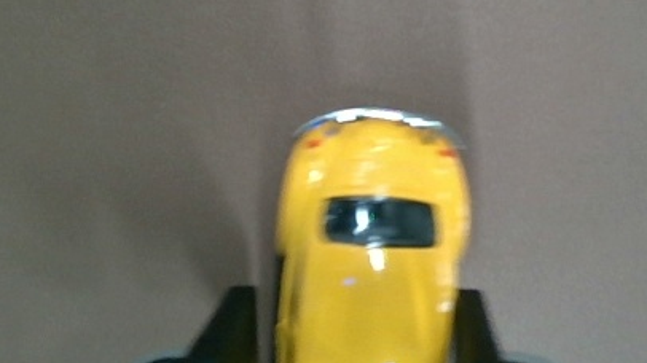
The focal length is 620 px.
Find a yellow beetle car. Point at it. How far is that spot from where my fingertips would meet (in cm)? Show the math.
Where the fingertips would meet: pixel (358, 322), depth ≈ 16.4 cm
Yellow beetle car: pixel (372, 238), depth ≈ 13.1 cm
Ahead = object depth − fingertip depth = 13.1 − 16.4 = -3.3 cm
Right of the fingertips ≈ 0.5 cm
Down from the fingertips ≈ -3.0 cm
Distance = √(ahead² + right² + down²) = √((-3.3)² + 0.5² + (-3.0)²) = 4.5 cm
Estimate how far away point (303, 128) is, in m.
0.157
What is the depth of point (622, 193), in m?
0.171
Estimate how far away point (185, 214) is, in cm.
15.6
